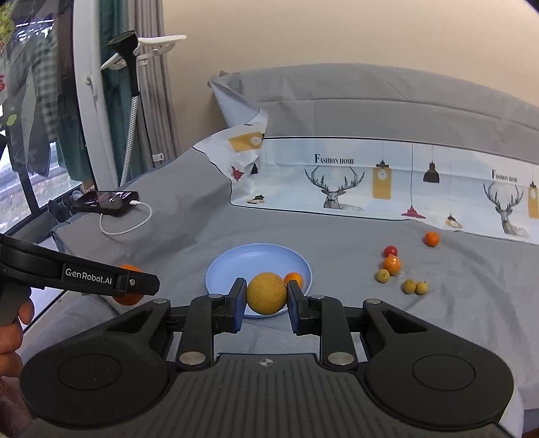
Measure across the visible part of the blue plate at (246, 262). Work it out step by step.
Real span ~ 19.9 cm
Edge pixels: (208, 269), (310, 269)
Span in the image = 310 - 208 = 102 px
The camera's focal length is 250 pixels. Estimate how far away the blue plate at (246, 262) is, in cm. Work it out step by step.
Depth = focal length * real span / span in the image = 250 * 19.9 / 102 = 48.8 cm
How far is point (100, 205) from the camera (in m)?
0.420
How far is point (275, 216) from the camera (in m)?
0.699
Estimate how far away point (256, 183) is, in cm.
86.5
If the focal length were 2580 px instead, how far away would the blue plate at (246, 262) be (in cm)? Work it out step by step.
Depth = focal length * real span / span in the image = 2580 * 19.9 / 102 = 503.4 cm
